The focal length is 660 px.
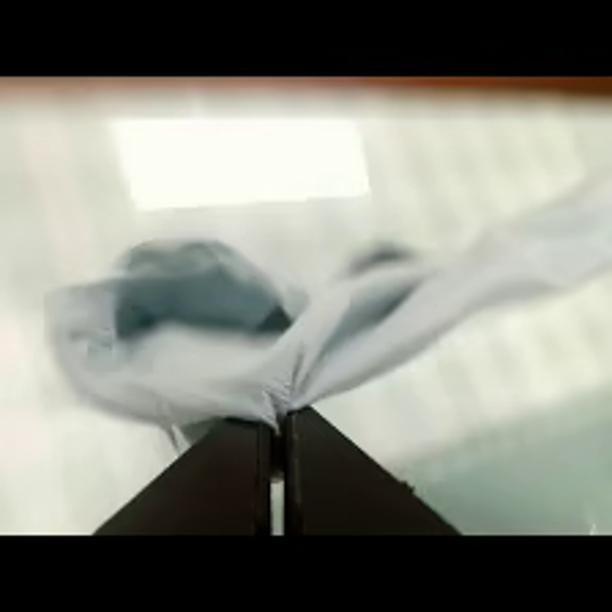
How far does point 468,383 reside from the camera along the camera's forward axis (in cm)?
66.8

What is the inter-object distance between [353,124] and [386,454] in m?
0.374

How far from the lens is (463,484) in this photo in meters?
0.614

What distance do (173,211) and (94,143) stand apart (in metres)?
0.095

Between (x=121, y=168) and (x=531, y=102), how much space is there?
57.6 cm

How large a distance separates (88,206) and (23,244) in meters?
0.067

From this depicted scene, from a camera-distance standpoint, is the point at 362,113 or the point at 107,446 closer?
the point at 107,446

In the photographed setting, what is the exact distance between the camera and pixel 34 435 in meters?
0.498

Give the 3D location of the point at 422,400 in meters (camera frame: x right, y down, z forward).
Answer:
(0.133, 0.081, 0.637)

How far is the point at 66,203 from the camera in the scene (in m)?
0.565

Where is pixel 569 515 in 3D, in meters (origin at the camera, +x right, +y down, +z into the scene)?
(0.280, 0.196, 0.646)

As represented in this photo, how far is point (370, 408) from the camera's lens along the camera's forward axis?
0.610m

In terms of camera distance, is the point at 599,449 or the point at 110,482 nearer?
the point at 110,482

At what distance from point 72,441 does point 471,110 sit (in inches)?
24.69

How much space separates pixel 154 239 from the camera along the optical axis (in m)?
0.589

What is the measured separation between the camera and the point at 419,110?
0.794 m

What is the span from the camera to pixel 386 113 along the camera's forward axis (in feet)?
2.532

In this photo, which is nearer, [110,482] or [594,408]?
[110,482]

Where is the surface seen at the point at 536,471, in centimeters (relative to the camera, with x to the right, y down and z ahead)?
(25.1, 15.5, 65.5)

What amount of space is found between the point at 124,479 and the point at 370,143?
0.454m

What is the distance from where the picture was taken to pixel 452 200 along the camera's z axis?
2.485 feet
